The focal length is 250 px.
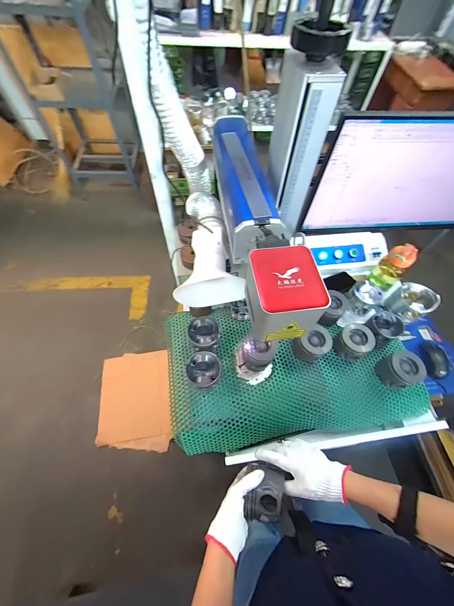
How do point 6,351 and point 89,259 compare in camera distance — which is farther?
point 89,259

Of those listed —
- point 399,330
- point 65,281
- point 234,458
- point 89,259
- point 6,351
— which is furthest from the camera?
point 89,259

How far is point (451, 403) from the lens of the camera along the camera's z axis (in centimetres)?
109.0

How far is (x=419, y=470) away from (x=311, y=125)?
5.068 ft

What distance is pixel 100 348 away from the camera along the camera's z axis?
1.543m

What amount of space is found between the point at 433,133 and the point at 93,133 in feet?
8.176

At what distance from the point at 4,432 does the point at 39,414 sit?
0.174 meters

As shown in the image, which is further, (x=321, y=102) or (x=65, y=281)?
(x=65, y=281)

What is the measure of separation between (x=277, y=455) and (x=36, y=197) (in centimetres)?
264.1

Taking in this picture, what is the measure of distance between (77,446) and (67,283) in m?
1.029

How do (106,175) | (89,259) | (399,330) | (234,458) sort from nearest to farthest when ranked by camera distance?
1. (234,458)
2. (399,330)
3. (106,175)
4. (89,259)

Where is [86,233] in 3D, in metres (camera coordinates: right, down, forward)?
(-1.304, -0.635, 2.325)

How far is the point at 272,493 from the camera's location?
45.1 cm

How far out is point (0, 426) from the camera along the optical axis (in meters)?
1.357

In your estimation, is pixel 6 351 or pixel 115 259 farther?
pixel 115 259

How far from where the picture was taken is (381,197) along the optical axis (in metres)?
0.662

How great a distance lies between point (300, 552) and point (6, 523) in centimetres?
154.0

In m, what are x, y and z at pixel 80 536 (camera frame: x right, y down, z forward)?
(-0.701, 1.119, 1.160)

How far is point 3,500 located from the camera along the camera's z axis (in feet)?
3.926

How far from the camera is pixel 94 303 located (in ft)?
5.549

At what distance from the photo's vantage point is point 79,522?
1.182 meters

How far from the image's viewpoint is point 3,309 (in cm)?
159.5

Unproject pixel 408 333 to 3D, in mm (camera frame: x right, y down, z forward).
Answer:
(573, 98, 771)
